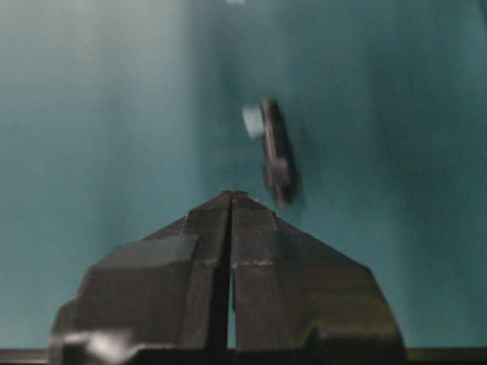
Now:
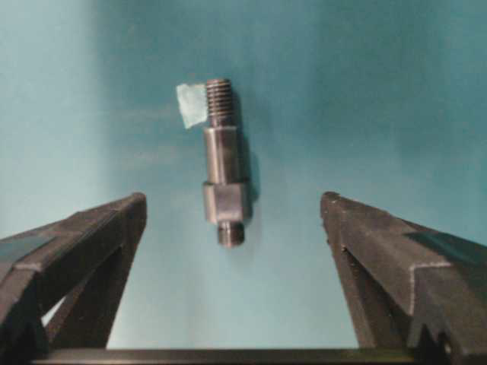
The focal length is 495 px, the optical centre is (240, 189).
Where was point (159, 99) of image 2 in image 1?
[232, 119]
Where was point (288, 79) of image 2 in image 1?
[313, 100]
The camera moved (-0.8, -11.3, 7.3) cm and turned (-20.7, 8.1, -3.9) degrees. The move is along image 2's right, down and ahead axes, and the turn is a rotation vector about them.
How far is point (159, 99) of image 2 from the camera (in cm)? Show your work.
In image 1: (232, 119)
Lens distortion: small
With the camera's turn undone = (232, 119) rotated by (20.7, -8.1, 3.9) degrees = (167, -88)
Shift in y = -88 - 99 = -187 px
Pixels from centre = -88 - 189 = -277 px
Depth = (focal length * move down - pixels from centre * move ahead) / shift = (495 * (-11.3) - (-277) * 7.3) / (-187) = (-5593.5 - (-2022.1)) / (-187) = -3571.4 / (-187) = 19.1 cm
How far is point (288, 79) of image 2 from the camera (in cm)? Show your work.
In image 1: (313, 100)
Lens distortion: small
With the camera's turn undone = (313, 100) rotated by (20.7, -8.1, 3.9) degrees = (260, -101)
Shift in y = -101 - 79 = -180 px
Pixels from centre = -101 - 189 = -290 px
Depth = (focal length * move down - pixels from centre * move ahead) / shift = (495 * (-11.3) - (-290) * 7.3) / (-180) = (-5593.5 - (-2117)) / (-180) = -3476.5 / (-180) = 19.3 cm
